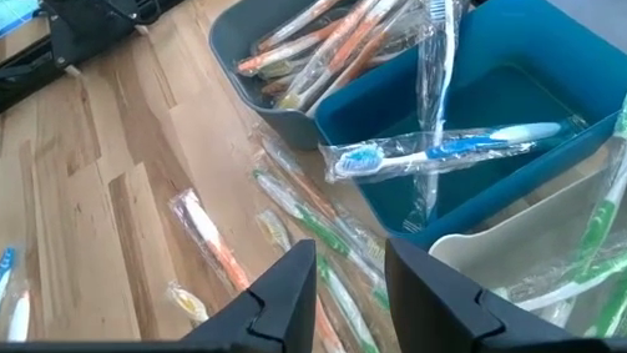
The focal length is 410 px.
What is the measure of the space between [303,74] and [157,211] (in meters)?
0.186

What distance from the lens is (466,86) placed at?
0.341 meters

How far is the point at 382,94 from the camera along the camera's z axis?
0.312 meters

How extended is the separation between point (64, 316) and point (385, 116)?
33.0cm

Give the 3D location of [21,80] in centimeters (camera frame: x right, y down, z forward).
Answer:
(-37.8, -12.4, 52.4)

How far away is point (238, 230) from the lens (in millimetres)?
342

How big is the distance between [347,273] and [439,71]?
15.9 cm

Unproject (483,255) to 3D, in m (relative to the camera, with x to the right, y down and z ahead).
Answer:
(0.102, 0.047, 0.239)

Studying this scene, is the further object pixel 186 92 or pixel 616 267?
pixel 186 92

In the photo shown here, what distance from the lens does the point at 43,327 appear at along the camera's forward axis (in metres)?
0.355

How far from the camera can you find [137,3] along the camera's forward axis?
53.4cm

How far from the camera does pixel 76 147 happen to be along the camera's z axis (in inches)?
18.06

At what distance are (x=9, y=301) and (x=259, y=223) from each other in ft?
0.855

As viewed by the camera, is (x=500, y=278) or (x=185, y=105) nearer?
(x=500, y=278)

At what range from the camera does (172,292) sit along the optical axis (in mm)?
333

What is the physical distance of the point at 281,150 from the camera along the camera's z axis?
1.193ft
